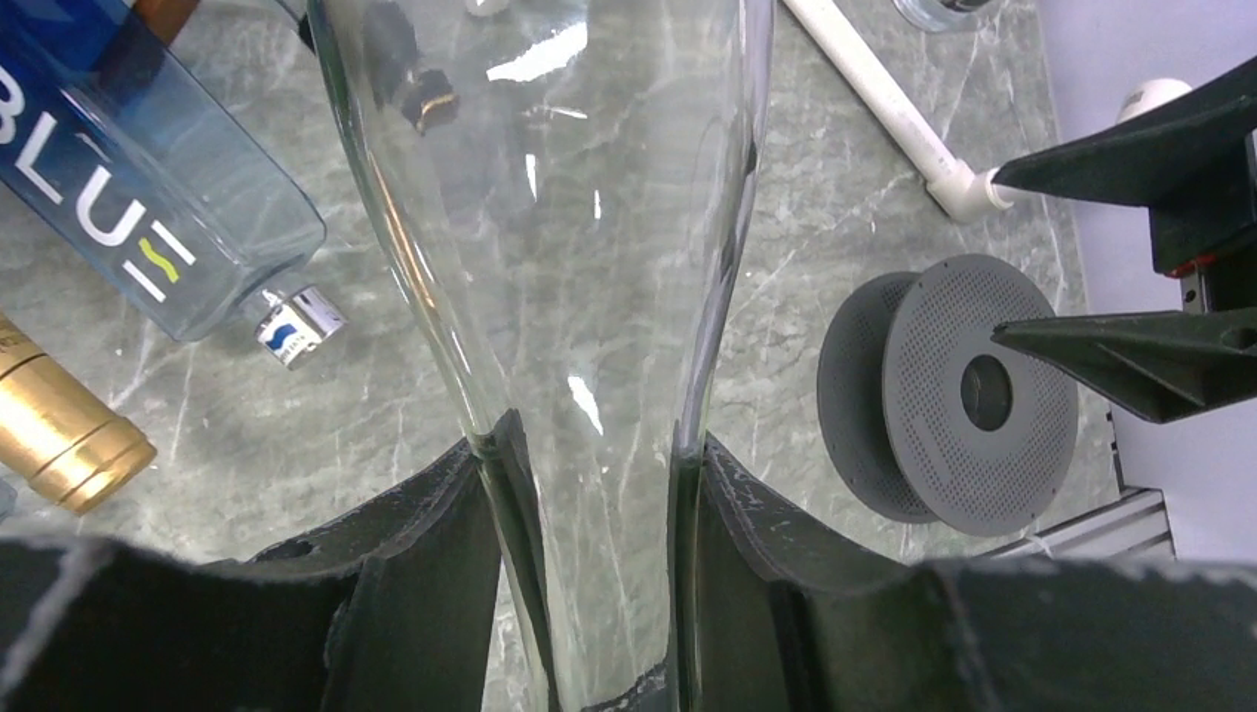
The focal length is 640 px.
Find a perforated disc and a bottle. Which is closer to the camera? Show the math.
Perforated disc: at (980, 404), depth ~ 46.3 cm
Bottle: at (132, 162), depth ~ 22.5 cm
Compare the depths: 22.5 < 46.3
Answer: bottle
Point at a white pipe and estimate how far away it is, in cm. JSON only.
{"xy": [967, 193], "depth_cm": 50.9}
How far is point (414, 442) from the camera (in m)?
0.355
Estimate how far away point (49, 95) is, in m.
0.219
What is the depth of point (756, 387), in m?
0.449
